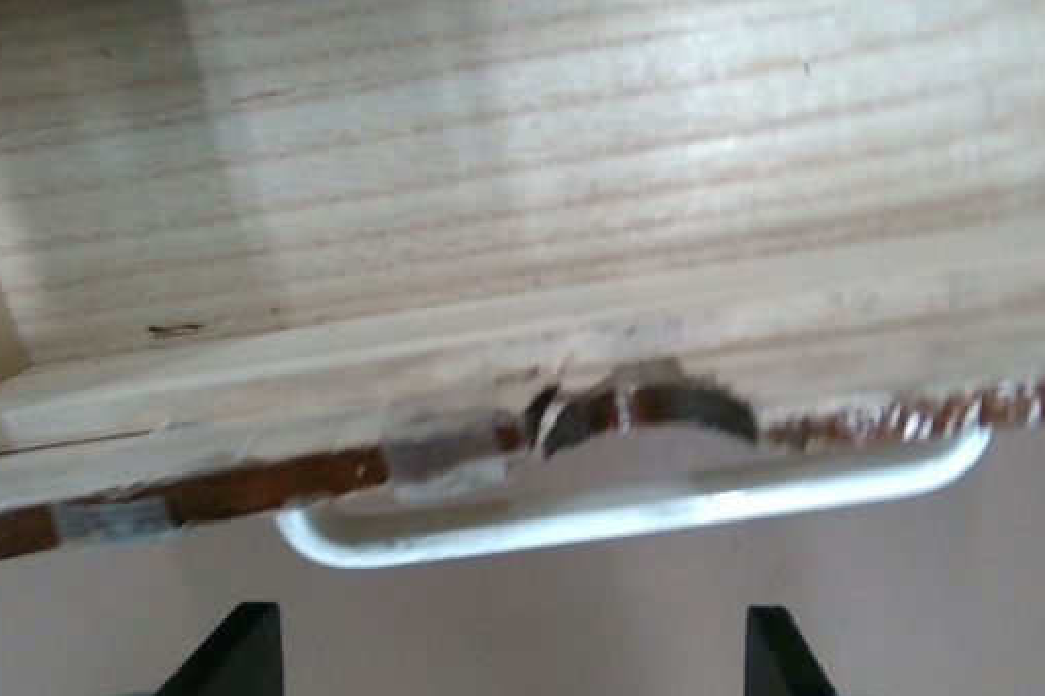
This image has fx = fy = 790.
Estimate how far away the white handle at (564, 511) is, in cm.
18.5
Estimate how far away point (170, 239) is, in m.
0.193
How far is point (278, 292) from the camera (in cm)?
19.6
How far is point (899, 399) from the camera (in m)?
0.135
